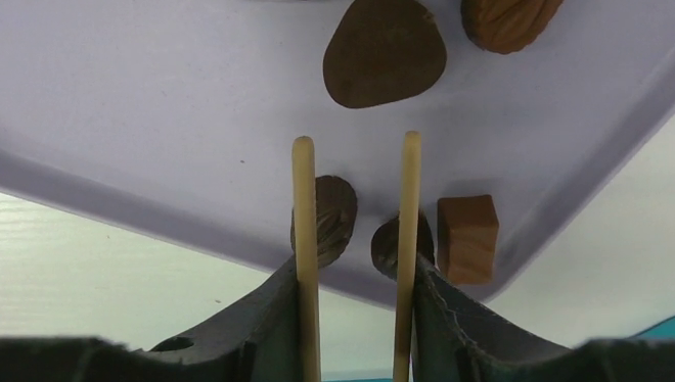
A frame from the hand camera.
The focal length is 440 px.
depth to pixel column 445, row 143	6.1 in
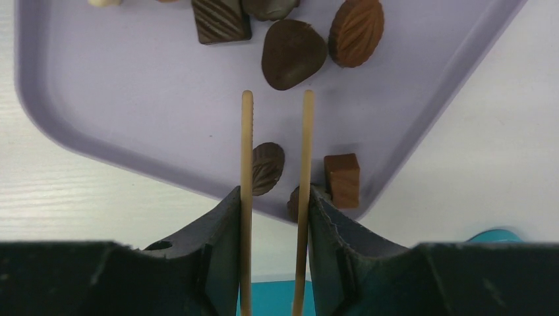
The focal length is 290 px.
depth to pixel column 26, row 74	5.9 in
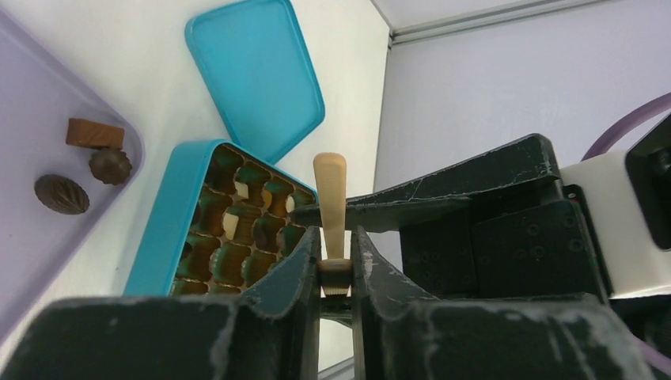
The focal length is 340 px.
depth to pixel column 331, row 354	23.6 in
